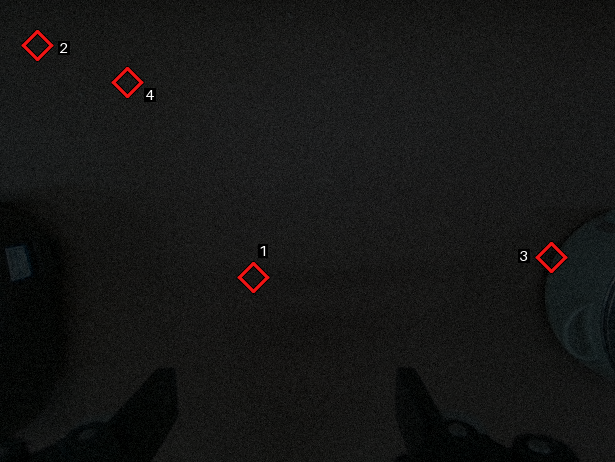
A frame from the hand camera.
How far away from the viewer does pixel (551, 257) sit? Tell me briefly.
About 55 cm.

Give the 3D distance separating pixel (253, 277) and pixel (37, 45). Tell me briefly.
About 47 cm apart.

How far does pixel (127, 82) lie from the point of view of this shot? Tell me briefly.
That's 55 cm.

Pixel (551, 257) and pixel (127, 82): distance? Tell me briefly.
Roughly 68 cm in a straight line.

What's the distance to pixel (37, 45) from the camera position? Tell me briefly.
Estimated at 55 cm.

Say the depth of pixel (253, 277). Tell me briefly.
Roughly 58 cm from the viewpoint.

